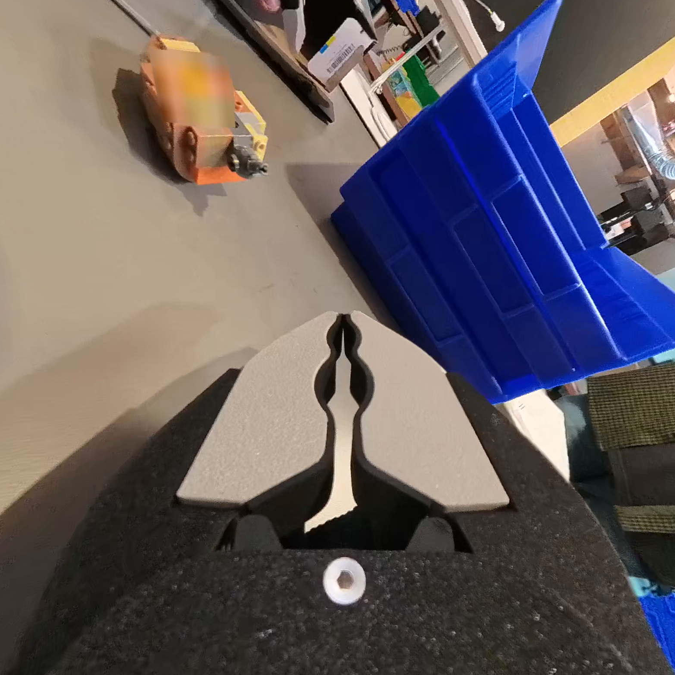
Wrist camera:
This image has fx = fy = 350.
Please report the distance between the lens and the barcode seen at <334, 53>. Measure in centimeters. approximately 39.3 cm
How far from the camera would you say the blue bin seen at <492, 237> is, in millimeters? approximately 221 mm
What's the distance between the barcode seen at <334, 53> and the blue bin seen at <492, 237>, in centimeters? approximately 32.4 cm
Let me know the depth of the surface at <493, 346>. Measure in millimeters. approximately 255 mm
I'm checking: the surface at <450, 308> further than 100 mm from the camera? yes
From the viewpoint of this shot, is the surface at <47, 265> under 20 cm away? yes
